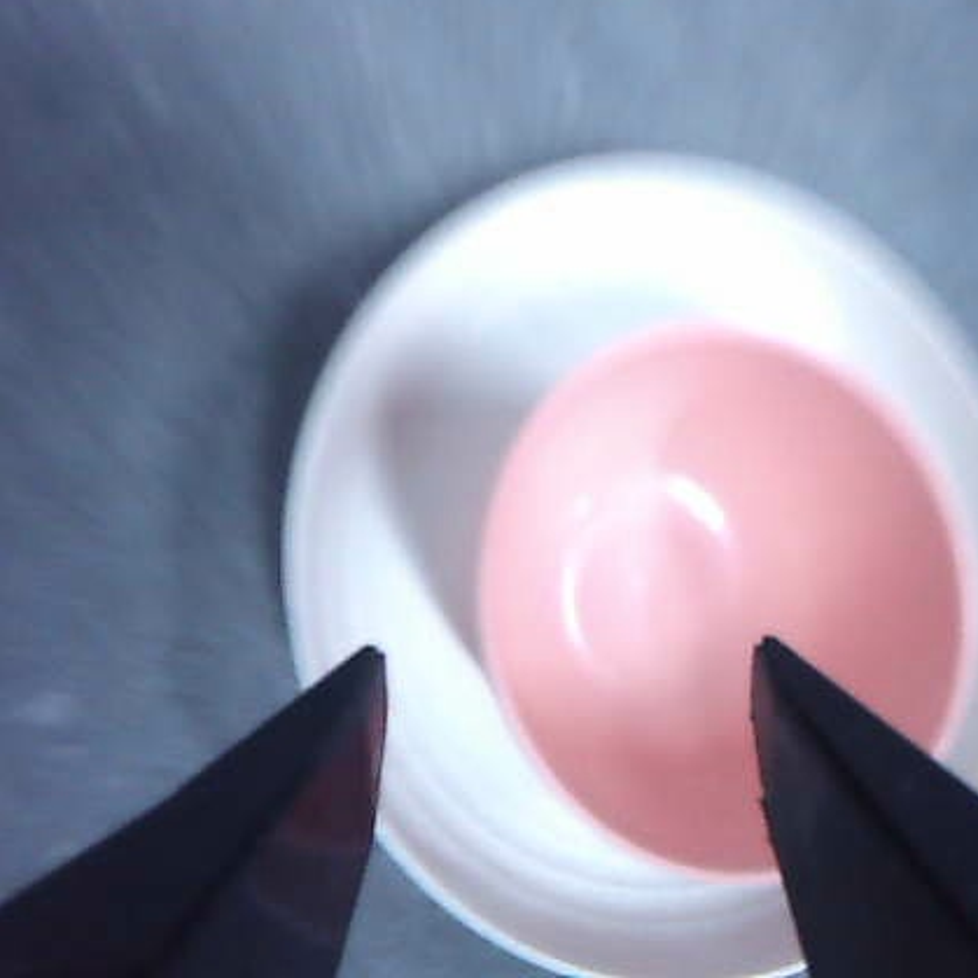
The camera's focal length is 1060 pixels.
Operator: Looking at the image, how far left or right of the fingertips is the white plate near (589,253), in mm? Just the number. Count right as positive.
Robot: 3
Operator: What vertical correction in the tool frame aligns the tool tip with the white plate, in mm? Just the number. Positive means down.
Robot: -13
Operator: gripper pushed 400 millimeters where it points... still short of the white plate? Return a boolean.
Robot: False
